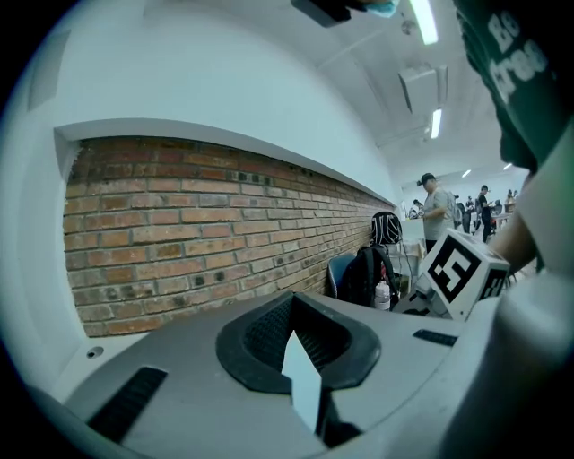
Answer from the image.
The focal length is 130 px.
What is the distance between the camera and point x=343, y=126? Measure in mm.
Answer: 1139 millimetres
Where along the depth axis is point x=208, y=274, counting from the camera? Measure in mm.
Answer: 443 millimetres
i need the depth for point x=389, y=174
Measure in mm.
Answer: 2976 millimetres
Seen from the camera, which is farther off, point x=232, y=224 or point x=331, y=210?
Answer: Point x=331, y=210
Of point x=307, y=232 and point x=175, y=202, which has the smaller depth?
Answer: Point x=175, y=202
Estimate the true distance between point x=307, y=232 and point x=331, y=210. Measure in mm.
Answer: 349 millimetres
